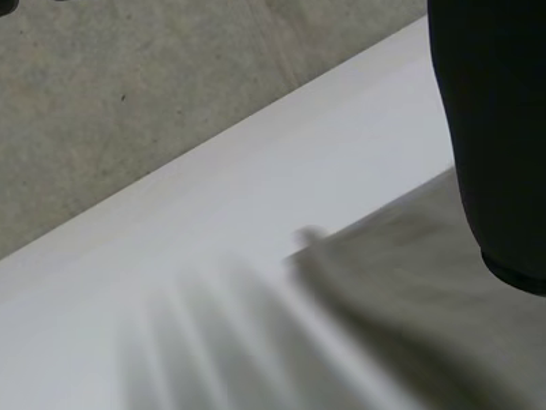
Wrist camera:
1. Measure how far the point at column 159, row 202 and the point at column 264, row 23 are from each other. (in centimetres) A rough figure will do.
29 cm
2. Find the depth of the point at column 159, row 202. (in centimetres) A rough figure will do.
56 cm
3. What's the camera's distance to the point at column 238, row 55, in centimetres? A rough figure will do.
68 cm
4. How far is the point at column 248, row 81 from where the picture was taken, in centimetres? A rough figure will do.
70 cm
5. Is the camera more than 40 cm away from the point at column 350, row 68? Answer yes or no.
Yes
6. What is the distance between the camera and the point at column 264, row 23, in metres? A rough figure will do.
0.68 m
